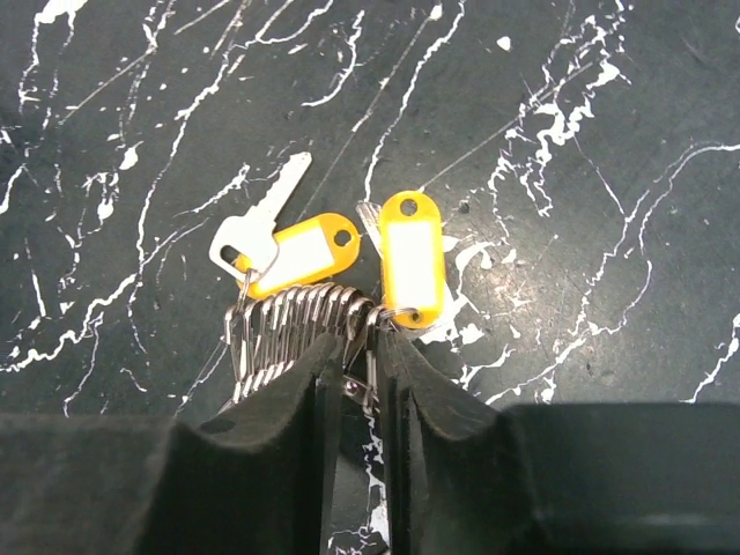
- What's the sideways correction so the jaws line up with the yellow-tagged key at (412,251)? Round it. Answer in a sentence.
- To be in line with the yellow-tagged key at (412,251), the fingertips should slide 2 cm right.
